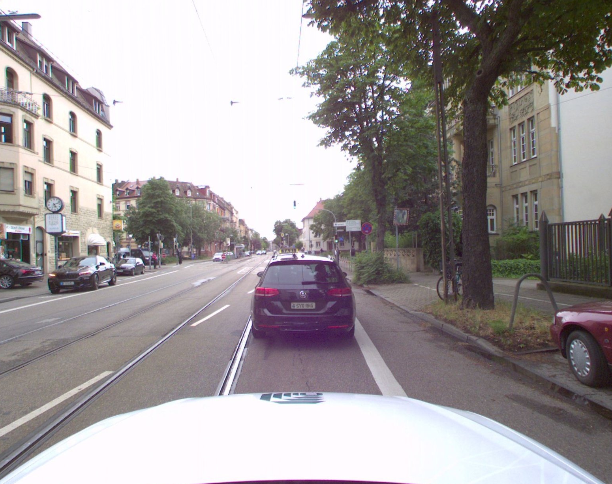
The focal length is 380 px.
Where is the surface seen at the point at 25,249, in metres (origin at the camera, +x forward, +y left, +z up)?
(26.13, 19.91, -0.56)

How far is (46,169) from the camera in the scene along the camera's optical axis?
28.9m

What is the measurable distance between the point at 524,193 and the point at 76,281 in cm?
2417

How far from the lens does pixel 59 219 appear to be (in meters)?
22.6

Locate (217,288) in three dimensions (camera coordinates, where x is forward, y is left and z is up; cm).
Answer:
(1580, 372, -193)

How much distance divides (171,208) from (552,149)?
50.4 metres

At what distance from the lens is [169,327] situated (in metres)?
7.46

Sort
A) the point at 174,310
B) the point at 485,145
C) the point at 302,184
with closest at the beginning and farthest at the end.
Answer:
the point at 485,145 < the point at 174,310 < the point at 302,184

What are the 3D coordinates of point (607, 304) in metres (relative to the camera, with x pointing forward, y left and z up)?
(4.49, -3.38, -0.69)

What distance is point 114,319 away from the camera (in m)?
8.91

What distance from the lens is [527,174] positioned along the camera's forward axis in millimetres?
22415

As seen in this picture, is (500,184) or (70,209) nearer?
(500,184)

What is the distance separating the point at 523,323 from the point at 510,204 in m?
19.3

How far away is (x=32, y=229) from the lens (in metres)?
26.7

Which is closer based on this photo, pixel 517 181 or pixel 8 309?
pixel 8 309

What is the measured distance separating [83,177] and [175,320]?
1279 inches

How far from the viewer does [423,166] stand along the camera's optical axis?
17.6 meters

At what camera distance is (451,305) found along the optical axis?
8.88m

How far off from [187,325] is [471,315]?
574 cm

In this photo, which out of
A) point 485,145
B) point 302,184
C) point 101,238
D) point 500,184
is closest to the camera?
point 485,145

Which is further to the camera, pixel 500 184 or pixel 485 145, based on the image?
pixel 500 184

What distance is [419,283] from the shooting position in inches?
629

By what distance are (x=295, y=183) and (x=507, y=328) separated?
36426mm
